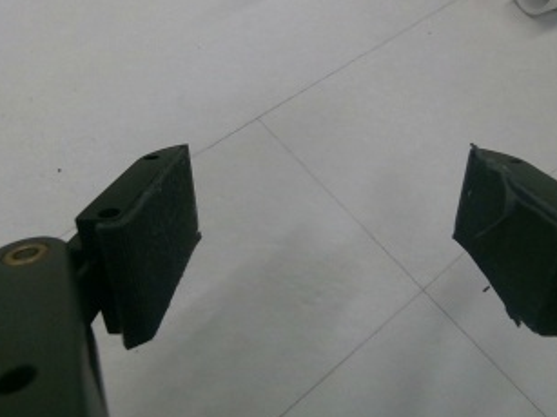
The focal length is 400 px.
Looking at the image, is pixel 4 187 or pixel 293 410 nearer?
pixel 293 410

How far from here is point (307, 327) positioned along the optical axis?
12.2 centimetres

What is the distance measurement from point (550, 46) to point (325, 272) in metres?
0.153

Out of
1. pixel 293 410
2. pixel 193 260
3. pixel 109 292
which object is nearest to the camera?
pixel 109 292

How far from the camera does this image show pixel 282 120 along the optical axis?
0.162m

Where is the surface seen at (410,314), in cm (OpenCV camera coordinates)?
(4.2, 3.3, 12.1)

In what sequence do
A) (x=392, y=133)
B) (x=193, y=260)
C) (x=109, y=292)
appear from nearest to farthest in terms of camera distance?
(x=109, y=292), (x=193, y=260), (x=392, y=133)

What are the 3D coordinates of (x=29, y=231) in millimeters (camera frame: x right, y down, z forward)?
(-87, 8, 143)

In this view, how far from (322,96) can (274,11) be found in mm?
60

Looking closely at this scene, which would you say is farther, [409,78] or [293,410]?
[409,78]

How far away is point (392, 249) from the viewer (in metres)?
0.132

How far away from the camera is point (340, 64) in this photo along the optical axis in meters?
0.175

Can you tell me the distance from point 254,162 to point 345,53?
0.071 metres

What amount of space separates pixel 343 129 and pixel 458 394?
0.101m

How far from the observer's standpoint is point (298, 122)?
6.32 inches

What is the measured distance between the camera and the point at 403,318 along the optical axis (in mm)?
121

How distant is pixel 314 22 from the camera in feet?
0.621

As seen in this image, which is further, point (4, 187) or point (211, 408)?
point (4, 187)

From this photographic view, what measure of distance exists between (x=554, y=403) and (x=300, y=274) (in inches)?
3.23

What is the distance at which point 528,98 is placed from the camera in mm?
160

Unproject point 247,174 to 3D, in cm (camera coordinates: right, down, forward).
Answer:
(-1.1, -1.3, 14.9)

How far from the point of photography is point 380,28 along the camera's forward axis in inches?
7.28

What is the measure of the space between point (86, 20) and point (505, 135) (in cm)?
20.0
